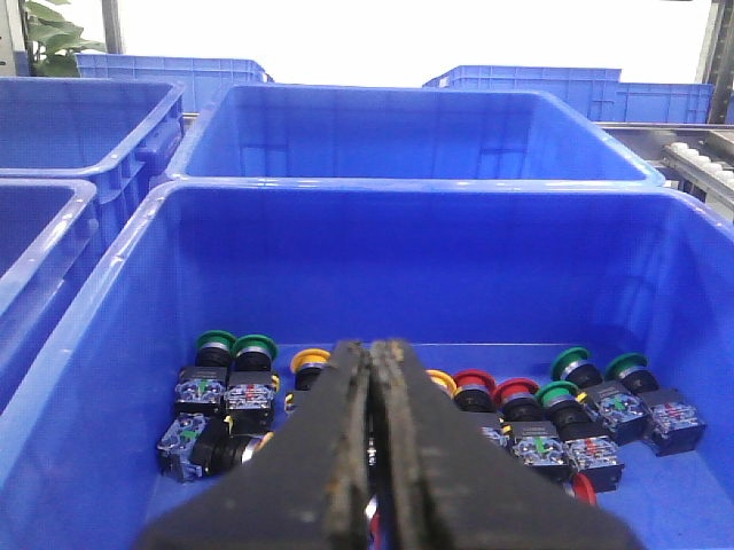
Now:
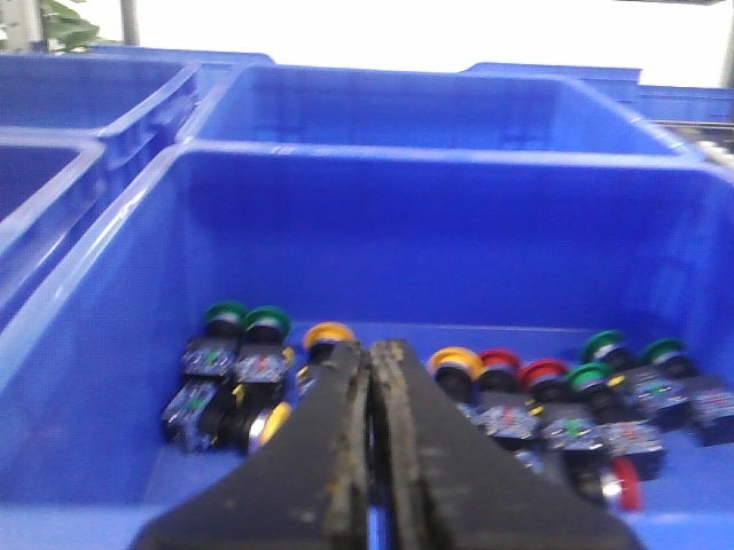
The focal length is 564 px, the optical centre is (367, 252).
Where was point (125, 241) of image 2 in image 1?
[121, 288]
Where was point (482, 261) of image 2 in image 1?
[458, 283]
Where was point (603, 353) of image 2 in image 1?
[571, 369]
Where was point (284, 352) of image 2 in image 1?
[273, 377]
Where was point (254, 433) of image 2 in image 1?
[245, 460]
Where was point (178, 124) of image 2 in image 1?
[166, 150]
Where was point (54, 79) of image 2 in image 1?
[43, 102]
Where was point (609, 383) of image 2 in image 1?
[575, 399]
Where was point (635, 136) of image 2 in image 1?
[605, 155]
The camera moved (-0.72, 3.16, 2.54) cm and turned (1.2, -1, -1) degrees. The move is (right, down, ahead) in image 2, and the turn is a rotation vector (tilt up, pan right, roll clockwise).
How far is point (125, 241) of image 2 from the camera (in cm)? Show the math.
Same point in image 1: (121, 288)
Lens distortion: small
Corrected for the turn = (121, 288) rotated by (-1.2, 1, 1) degrees = (132, 295)
Disparity in y = 295 - 241 = 54 px
Pixels from centre = 295 - 252 = 43 px
Depth = (focal length * move down - pixels from centre * move ahead) / disparity = (564 * 3.16 - 43 * 2.54) / 54 = (1782.24 - 109.22) / 54 = 1673.02 / 54 = 31.0 cm
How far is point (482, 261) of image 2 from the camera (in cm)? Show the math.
Same point in image 1: (458, 283)
Lens distortion: small
Corrected for the turn = (458, 283) rotated by (-1.2, 1, 1) degrees = (468, 297)
Disparity in y = 297 - 261 = 36 px
Pixels from centre = 297 - 252 = 45 px
Depth = (focal length * move down - pixels from centre * move ahead) / disparity = (564 * 3.16 - 45 * 2.54) / 36 = (1782.24 - 114.3) / 36 = 1667.94 / 36 = 46.3 cm
